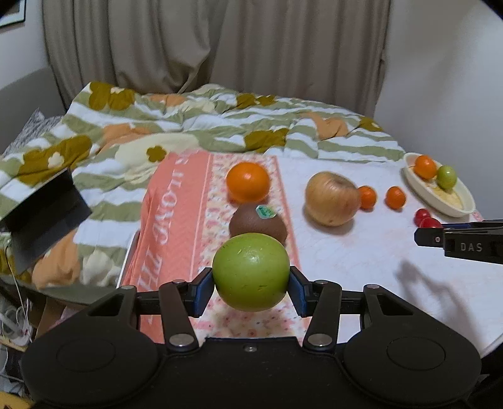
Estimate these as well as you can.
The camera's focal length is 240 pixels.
Where, right or left, would the tomato near (421, 213) be in a left-right mirrored copy of the picture? Answer: left
A bar sliding in from the left side of the image would reach which one last, the tomato near (421, 213) or the large brownish fruit near (332, 198)? Answer: the tomato
Which has fewer pixel columns between it and the image's right edge: the large brownish fruit near (332, 198) or the green fruit near (252, 263)? Answer: the large brownish fruit
Subtracting the camera distance of the green fruit near (252, 263) from that of the tomato near (421, 213), is the result negative or positive? Answer: positive
